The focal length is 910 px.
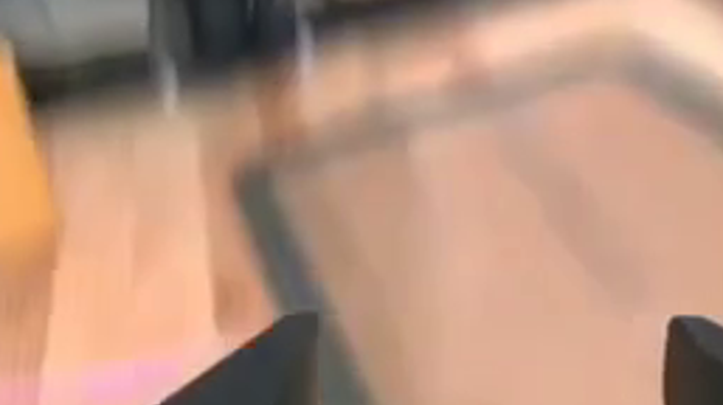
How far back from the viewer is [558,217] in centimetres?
47.5

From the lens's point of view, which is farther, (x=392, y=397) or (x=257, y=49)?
(x=257, y=49)

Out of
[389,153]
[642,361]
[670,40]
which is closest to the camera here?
[642,361]

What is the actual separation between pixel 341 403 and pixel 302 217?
0.153m

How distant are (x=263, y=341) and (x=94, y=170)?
557 mm

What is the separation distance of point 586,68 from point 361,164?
0.171 m

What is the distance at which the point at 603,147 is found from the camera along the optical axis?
1.716 feet

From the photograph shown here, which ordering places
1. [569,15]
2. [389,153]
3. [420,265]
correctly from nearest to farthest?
[420,265], [389,153], [569,15]

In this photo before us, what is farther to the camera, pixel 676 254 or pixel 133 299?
pixel 133 299

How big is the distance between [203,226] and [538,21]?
31.0 cm

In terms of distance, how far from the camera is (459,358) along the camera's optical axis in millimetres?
403

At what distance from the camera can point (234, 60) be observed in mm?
717

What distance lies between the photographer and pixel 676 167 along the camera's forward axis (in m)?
0.492

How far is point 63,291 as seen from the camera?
0.514 metres

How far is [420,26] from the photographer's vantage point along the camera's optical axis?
0.721m

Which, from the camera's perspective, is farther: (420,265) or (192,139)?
(192,139)

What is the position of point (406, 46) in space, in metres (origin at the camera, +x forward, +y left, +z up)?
(0.695, -0.035, 0.119)

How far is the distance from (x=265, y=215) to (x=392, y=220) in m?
0.079

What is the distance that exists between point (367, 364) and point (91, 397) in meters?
0.132

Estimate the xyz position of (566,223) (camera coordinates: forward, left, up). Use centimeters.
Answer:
(47.1, -10.7, -1.1)

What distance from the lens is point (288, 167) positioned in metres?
0.578

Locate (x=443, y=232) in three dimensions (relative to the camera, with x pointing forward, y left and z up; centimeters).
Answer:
(48.7, -4.4, -1.6)

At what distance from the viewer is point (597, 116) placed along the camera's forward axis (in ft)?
1.820
